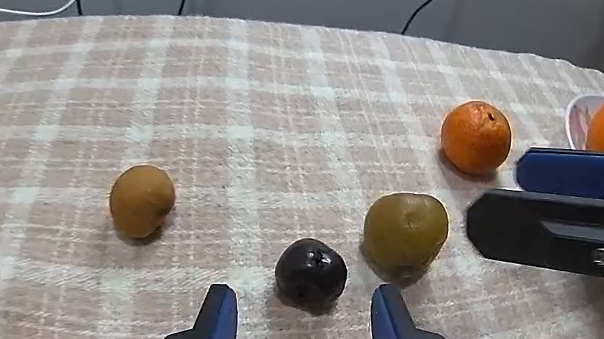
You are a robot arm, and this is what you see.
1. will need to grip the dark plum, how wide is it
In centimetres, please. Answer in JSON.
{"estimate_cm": 2.6}
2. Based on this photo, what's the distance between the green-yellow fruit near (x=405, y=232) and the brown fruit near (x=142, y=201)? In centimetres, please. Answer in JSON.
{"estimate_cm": 9.8}
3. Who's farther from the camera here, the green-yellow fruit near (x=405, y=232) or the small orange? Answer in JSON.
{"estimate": "small orange"}
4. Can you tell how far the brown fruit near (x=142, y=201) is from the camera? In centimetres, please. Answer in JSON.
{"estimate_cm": 15.3}
